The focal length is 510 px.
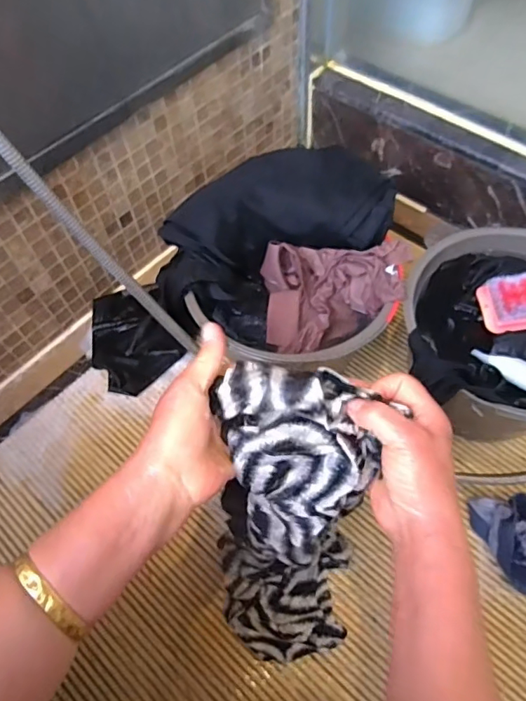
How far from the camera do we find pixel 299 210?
2.076 feet

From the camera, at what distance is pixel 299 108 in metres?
0.98

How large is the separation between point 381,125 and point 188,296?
50.8 cm

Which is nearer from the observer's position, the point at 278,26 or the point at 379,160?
the point at 278,26

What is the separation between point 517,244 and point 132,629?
67.4 cm

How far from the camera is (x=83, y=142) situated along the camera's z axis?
2.168ft

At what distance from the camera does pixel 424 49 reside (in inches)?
48.20

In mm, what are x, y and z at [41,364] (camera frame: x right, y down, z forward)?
(-353, 23, 809)

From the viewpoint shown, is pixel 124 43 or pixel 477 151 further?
pixel 477 151

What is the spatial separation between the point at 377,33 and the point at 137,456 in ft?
3.93

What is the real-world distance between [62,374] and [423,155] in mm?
706

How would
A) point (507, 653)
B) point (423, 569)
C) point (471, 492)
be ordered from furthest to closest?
1. point (471, 492)
2. point (507, 653)
3. point (423, 569)

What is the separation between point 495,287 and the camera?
0.61 m

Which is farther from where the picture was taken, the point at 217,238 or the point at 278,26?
the point at 278,26

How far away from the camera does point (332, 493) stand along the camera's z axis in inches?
15.19

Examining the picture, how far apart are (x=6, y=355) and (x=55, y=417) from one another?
127mm

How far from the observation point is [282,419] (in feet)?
1.26

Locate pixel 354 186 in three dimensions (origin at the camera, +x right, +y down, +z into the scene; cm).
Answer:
(11.7, -21.1, 65.0)

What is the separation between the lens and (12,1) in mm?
500

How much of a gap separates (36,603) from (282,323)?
442 mm

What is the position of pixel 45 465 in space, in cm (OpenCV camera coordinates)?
(-30.4, 16.0, 70.8)

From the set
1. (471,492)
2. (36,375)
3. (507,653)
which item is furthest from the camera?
(36,375)

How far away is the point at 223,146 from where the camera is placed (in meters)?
0.88
